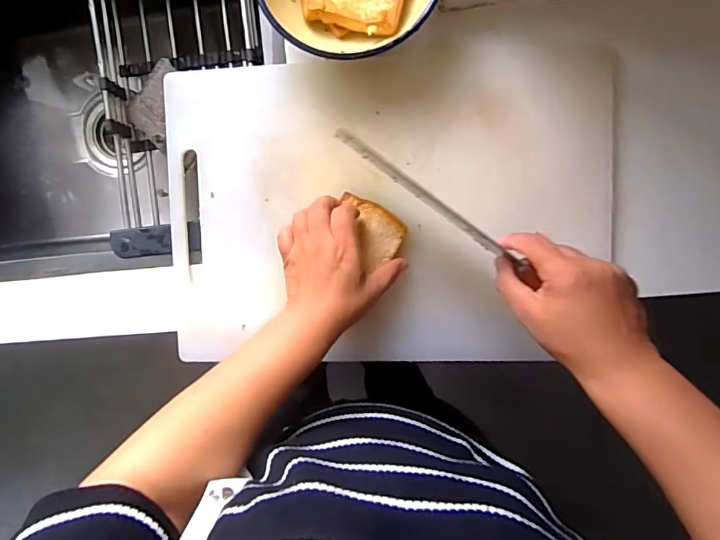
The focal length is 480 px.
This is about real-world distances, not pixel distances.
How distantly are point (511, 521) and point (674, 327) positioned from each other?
118.3cm

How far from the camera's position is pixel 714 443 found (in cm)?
35.1

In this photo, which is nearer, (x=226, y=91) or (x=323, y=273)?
(x=323, y=273)

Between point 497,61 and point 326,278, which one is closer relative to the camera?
point 326,278

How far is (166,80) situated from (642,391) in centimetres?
49.0

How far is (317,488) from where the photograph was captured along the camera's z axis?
27.0cm

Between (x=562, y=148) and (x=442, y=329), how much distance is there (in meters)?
0.215

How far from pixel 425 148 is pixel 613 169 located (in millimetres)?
179

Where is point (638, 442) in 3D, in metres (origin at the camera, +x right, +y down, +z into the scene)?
(0.185, 0.116, 0.368)

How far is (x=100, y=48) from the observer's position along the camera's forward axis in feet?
1.609

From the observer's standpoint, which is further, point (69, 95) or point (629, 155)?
point (69, 95)

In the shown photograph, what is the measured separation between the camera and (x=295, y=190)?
0.493 m

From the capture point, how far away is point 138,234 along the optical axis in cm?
50.4

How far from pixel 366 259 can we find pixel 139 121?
1.062 feet

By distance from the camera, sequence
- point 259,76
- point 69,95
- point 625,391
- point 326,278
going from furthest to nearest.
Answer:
point 69,95, point 259,76, point 326,278, point 625,391

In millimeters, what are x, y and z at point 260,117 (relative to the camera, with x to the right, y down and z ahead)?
(-105, -159, 483)

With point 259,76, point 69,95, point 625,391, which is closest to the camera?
point 625,391

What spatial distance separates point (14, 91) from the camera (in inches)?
28.31

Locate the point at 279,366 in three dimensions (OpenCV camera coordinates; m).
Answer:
(-0.068, 0.077, 0.392)

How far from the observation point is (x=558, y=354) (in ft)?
1.272

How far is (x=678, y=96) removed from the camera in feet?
1.663

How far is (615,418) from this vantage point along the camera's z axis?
1.230ft

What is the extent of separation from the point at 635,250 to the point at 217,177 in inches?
16.82
